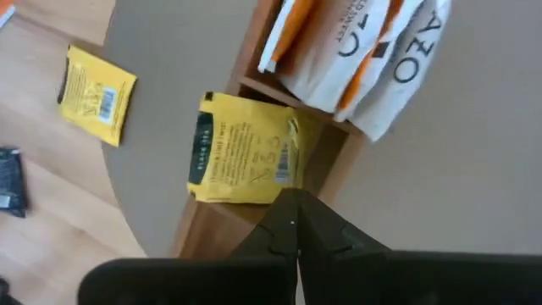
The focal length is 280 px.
how far between pixel (378, 100) and pixel (160, 42)
(in cm) Answer: 18 cm
Is pixel (378, 100) more in the foreground than pixel (160, 42)? (yes/no) Answer: Yes.
From the camera, how far is pixel (171, 202), in cm? Answer: Maybe 24 cm.
How distant is pixel (171, 202) from pixel (228, 63), in cm? Answer: roughly 13 cm
From this vantage point, how far off is pixel (132, 72), in cm? Answer: The camera is 22 cm from pixel (132, 72).
Is pixel (15, 202) farther from the camera than pixel (228, 63)? (yes/no) Answer: Yes.
Can you tell how far pixel (96, 42) is from the camera, in cm? Answer: Looks like 23 cm.
